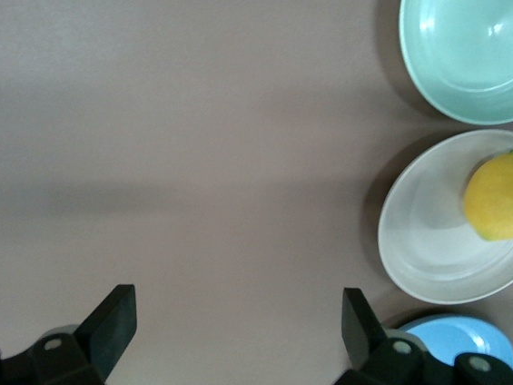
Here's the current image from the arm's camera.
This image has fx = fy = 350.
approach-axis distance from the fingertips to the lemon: 15.7 cm.
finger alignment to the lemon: 23.3 cm to the right, then 2.8 cm up.
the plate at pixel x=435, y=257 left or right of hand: Right.
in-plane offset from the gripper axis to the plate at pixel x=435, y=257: 20.7 cm to the right, then 5.6 cm down.
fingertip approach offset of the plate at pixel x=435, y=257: 22.8 cm.
